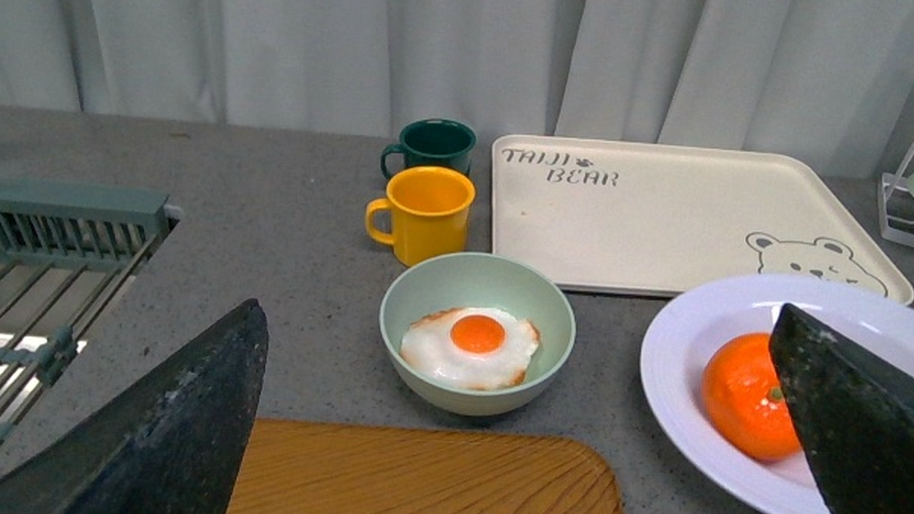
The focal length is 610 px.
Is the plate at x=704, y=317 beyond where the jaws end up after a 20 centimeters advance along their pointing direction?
yes
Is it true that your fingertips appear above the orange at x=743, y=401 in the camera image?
Yes.
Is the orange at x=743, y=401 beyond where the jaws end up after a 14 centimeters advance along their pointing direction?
yes
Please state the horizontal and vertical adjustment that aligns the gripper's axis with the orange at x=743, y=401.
Move 0.170 meters to the right and 0.226 meters down.
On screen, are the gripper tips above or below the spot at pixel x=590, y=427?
In the image, the gripper tips are above the spot at pixel x=590, y=427.
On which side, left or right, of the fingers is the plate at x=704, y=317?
Should be right.
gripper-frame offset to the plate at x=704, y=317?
The fingertips will meet the plate at x=704, y=317 after a gripper-frame move of 0.179 meters to the right, 0.235 meters down and 0.281 meters forward.
